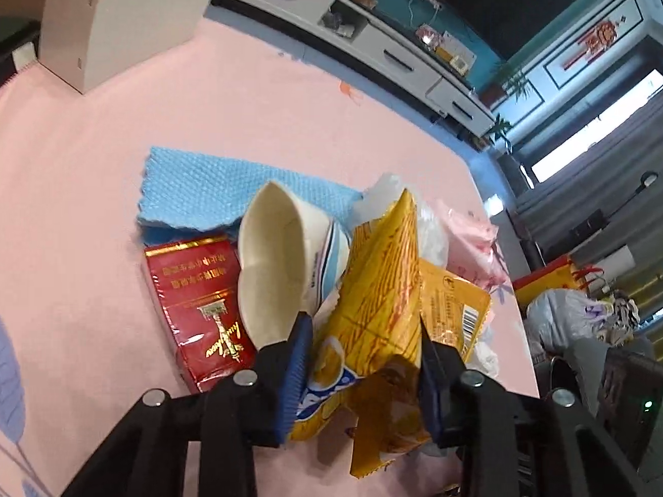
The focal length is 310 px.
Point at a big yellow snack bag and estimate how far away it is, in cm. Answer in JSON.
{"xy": [373, 324], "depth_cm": 9.4}
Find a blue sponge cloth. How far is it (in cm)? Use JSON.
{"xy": [187, 190], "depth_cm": 19.0}
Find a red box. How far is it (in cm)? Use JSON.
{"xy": [193, 276], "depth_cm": 15.2}
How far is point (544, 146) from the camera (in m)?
2.52
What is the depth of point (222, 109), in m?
0.26
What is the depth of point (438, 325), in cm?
13.3
